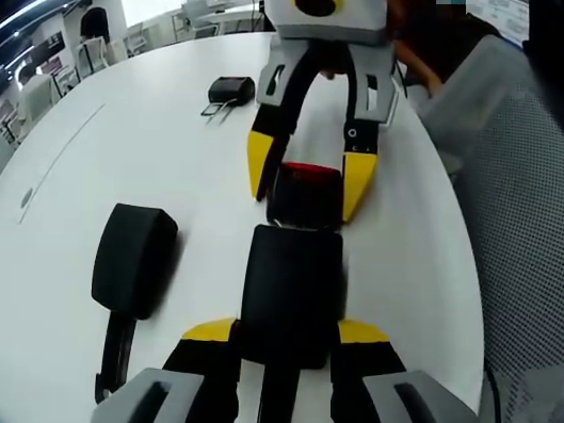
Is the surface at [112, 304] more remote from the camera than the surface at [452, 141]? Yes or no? No.
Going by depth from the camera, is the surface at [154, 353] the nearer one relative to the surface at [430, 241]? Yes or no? Yes.
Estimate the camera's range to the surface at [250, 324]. Somewhere near 10.1 cm.
